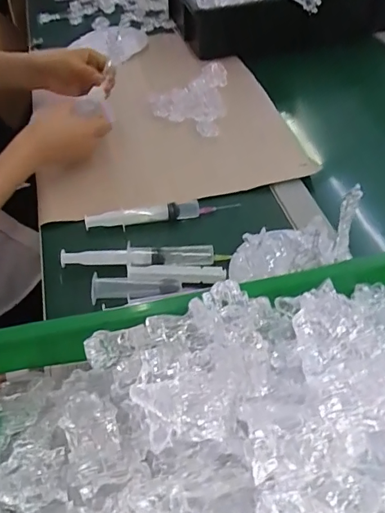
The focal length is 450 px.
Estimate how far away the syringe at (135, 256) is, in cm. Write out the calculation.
Edges: (60, 258), (230, 256)
Real size ≈ 19.0 cm
Apparent size = √((230 − 60)² + (258 − 256)²) = 170 px
Distance from the camera = focal length × real size / apparent size = 450 × 19.0 / 170 = 50.3 cm
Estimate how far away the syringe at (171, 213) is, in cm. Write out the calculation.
Edges: (85, 225), (240, 203)
Real size ≈ 19.1 cm
Apparent size = √((240 − 85)² + (225 − 203)²) = 157 px
Distance from the camera = focal length × real size / apparent size = 450 × 19.1 / 157 = 54.7 cm
